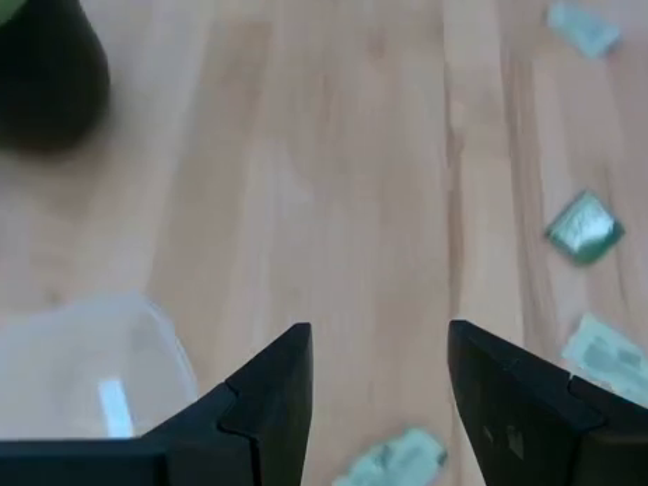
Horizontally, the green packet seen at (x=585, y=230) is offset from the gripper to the right.
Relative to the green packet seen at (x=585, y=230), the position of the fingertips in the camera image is lower.
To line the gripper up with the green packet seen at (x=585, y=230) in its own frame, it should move 160 millimetres right and 33 millimetres down.
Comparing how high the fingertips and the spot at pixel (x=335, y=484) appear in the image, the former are higher.
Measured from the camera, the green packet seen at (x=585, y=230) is 308 millimetres away.
